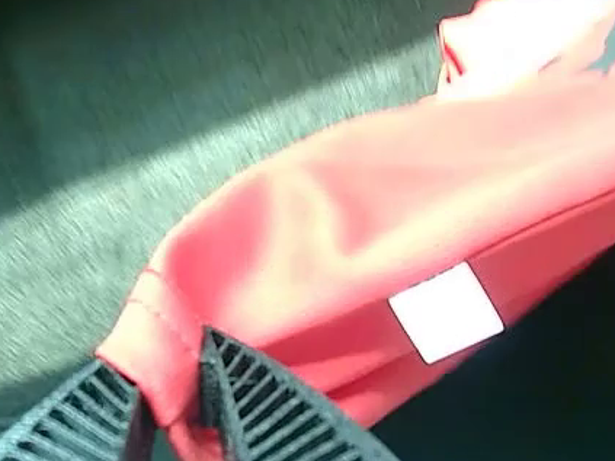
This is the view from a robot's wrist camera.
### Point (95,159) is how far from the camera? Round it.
34 centimeters

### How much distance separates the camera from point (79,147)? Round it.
34 centimeters

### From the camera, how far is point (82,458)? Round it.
9 centimeters

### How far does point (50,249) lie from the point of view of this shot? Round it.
34 centimeters

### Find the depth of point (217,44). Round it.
34 centimeters

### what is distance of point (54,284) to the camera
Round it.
33 centimeters

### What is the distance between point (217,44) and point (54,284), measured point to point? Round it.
15 centimeters

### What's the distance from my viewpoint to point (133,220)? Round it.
33 centimeters

